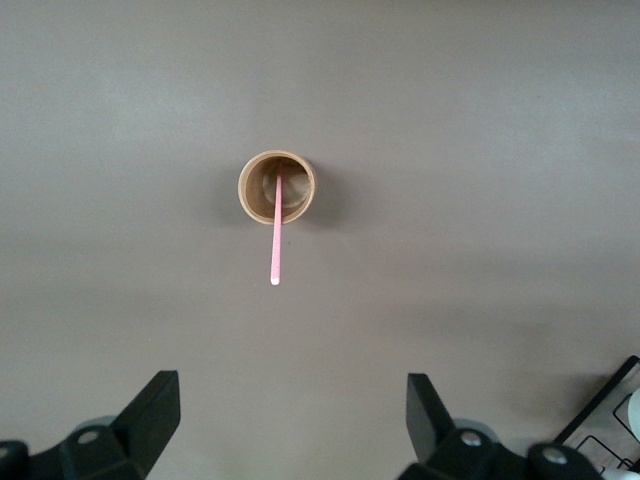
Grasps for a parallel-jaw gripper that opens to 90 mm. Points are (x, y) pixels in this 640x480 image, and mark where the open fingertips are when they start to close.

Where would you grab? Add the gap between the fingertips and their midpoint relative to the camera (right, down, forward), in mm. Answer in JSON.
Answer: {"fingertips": [[234, 186], [311, 215]], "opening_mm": 90, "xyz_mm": [-54, -44, 426]}

